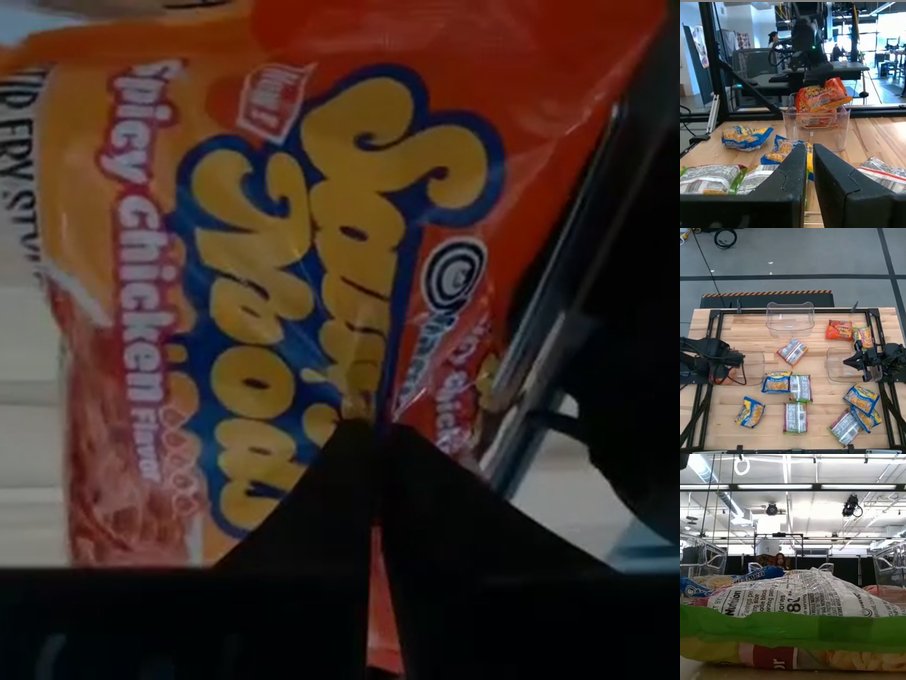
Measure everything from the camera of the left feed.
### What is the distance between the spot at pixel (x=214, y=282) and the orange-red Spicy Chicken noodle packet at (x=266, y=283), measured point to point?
1.0 centimetres

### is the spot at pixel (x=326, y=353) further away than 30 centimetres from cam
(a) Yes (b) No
(b) No

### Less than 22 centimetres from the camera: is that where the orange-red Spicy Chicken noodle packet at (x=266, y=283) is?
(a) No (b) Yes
(b) Yes

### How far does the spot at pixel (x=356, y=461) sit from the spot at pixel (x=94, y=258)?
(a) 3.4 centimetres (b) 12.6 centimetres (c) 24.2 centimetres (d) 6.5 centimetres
(d) 6.5 centimetres

